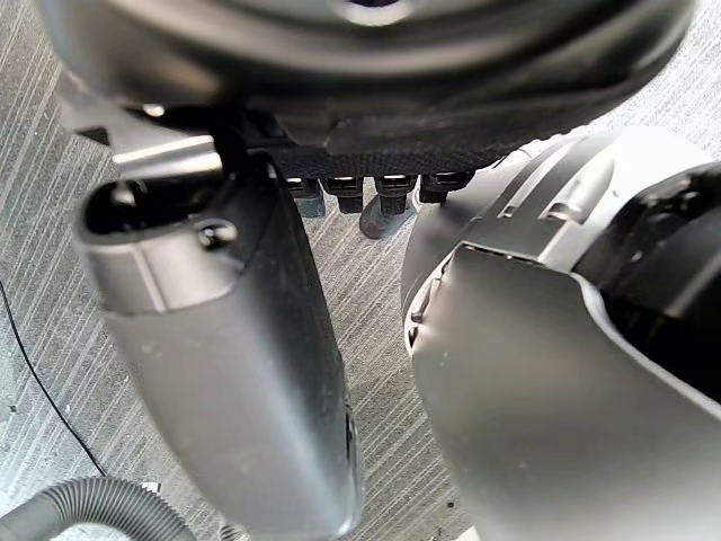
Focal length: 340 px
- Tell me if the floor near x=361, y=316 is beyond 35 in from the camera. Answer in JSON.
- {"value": false}
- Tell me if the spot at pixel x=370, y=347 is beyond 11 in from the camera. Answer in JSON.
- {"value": true}
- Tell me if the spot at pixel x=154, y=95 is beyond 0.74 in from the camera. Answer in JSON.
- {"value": true}
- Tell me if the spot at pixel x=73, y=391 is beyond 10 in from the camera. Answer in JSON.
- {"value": true}
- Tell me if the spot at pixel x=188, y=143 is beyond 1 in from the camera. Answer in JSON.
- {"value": true}
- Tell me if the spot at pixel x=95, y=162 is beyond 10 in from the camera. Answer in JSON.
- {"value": true}
